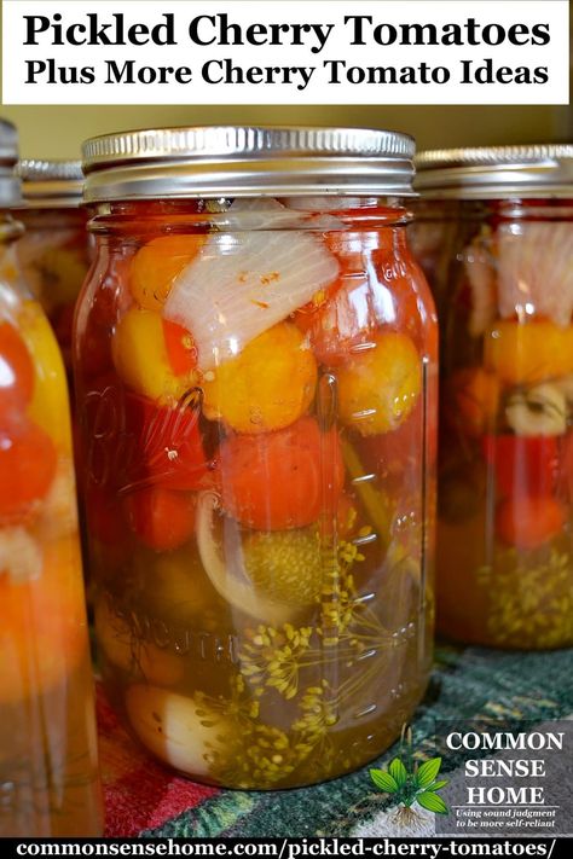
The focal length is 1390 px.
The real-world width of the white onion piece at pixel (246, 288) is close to one inch.
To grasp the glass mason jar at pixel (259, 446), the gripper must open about four inches.
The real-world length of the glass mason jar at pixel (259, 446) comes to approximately seven inches.
